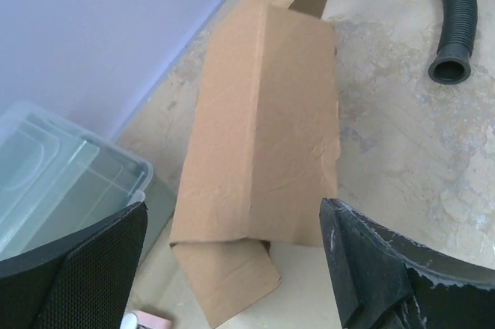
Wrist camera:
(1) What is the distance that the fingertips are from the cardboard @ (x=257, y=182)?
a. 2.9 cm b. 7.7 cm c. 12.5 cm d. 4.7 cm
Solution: d
